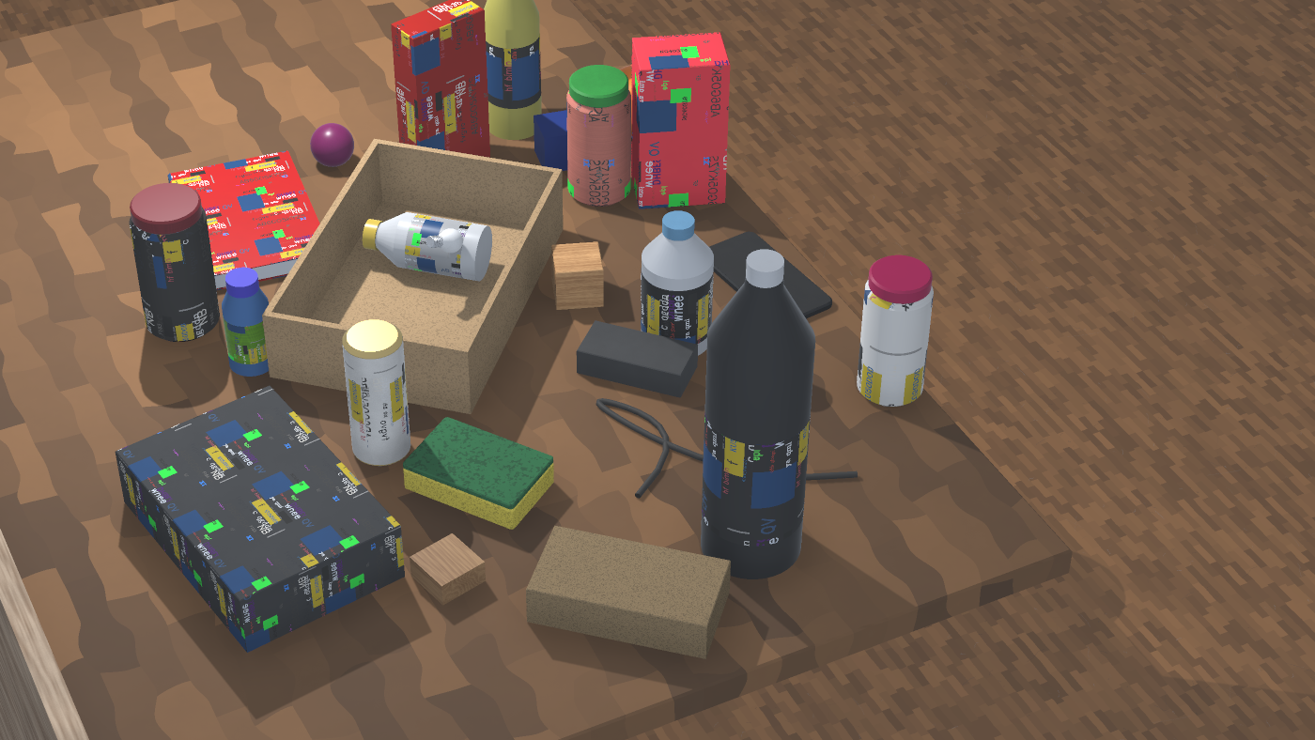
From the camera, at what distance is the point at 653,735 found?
9.143 ft

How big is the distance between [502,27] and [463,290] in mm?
304

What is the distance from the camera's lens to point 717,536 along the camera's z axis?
201.5 cm

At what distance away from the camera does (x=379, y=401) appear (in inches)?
81.93

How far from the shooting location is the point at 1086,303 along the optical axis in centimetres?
343.1

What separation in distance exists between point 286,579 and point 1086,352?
66.57 inches

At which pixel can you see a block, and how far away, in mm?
(447, 569), 2002 mm

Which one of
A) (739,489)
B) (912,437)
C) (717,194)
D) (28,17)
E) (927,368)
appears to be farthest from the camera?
(28,17)

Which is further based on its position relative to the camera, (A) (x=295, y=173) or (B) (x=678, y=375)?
(A) (x=295, y=173)

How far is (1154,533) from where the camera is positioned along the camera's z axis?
10.044 feet

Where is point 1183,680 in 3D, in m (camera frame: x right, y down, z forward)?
(0.639, 0.377, 2.864)

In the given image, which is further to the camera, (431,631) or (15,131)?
(15,131)

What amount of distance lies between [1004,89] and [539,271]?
1.703 m

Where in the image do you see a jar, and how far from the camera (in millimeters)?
[598, 135], 2381 millimeters

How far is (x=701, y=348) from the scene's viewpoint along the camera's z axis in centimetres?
225.9

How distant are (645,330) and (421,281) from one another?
245mm

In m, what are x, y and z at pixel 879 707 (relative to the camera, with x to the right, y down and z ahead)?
(0.266, 0.405, 2.825)

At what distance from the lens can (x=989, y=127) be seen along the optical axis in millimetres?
3781

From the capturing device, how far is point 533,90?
8.232 ft
